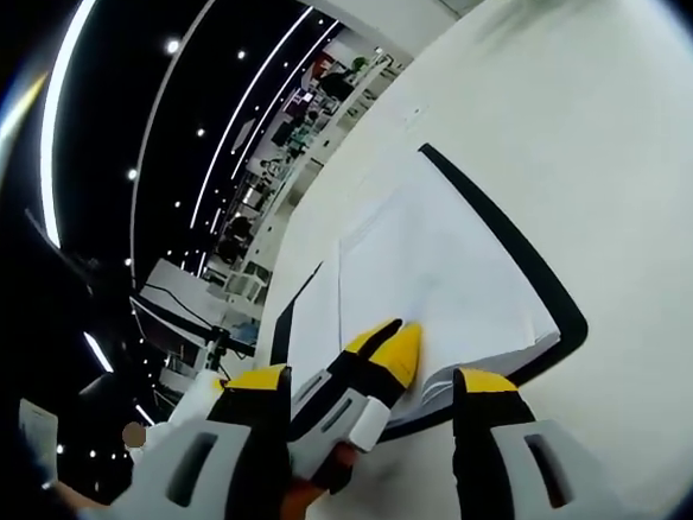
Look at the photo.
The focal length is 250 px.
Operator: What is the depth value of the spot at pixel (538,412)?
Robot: It's about 8.1 cm away.
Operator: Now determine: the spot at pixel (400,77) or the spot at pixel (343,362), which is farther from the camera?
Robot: That would be the spot at pixel (400,77).
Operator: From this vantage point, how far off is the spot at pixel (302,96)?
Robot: 420.8 cm, roughly.
